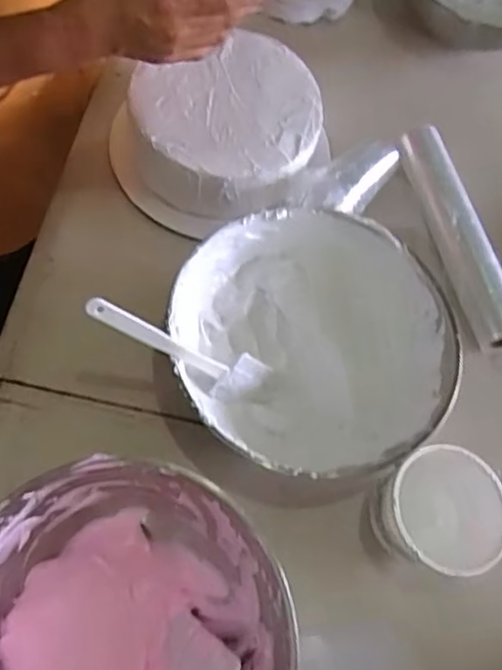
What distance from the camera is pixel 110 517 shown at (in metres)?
0.537

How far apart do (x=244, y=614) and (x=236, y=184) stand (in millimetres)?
373

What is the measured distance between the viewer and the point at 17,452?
572mm

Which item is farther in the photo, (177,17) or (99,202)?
(99,202)

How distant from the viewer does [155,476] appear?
1.638ft

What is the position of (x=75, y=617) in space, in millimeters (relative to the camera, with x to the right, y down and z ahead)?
(-135, 210, 503)

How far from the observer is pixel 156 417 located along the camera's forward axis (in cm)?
59.6

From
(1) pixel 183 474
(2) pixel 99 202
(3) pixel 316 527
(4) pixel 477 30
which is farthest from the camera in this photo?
(4) pixel 477 30

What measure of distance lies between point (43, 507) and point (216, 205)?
33.8 cm

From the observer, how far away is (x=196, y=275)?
0.564 metres

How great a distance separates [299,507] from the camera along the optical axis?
58.5 cm

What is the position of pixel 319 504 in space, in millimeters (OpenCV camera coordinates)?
(58, 144, 587)

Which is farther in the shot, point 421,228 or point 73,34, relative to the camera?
point 421,228

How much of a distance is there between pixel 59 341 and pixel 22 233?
0.803ft

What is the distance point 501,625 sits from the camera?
56.8 centimetres

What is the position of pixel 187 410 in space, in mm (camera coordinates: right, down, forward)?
(-61, 66, 599)

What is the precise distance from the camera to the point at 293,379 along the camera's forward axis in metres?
0.594

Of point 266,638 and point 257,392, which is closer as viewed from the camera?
point 266,638

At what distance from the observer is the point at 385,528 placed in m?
0.542

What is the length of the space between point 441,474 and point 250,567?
0.188m

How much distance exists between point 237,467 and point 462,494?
0.629 feet

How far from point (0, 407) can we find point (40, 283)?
0.409 ft

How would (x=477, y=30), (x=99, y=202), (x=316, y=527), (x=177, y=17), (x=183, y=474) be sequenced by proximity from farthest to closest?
1. (x=477, y=30)
2. (x=99, y=202)
3. (x=316, y=527)
4. (x=183, y=474)
5. (x=177, y=17)
